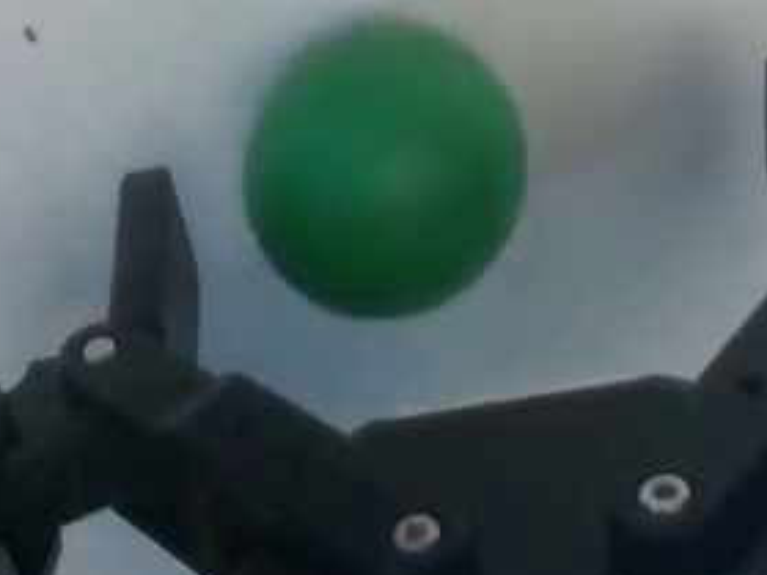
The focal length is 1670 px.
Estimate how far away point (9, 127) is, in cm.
27.2
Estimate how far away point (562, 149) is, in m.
0.279
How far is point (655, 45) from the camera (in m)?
0.267
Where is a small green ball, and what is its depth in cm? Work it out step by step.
Position in the image: (388, 166)
Opposite edges: (291, 285), (475, 56)
Apparent span = sqrt((475 - 291)^2 + (285 - 56)^2) = 294 px
Real span: about 4.3 cm
Distance from the camera = focal length * real span / apparent span = 1670 * 4.3 / 294 = 24.4 cm
